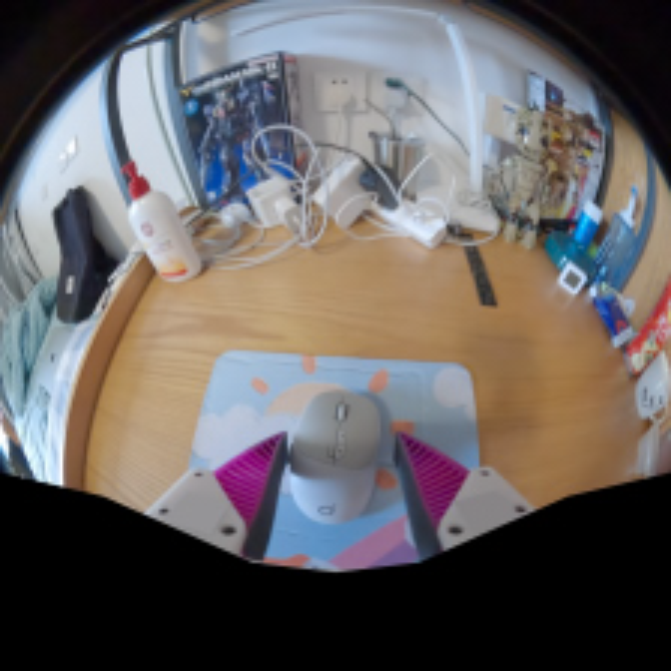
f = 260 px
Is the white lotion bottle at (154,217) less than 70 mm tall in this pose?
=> nope
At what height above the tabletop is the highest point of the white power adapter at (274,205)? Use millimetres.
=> 64 mm
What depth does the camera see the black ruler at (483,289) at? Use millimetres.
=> 294 mm
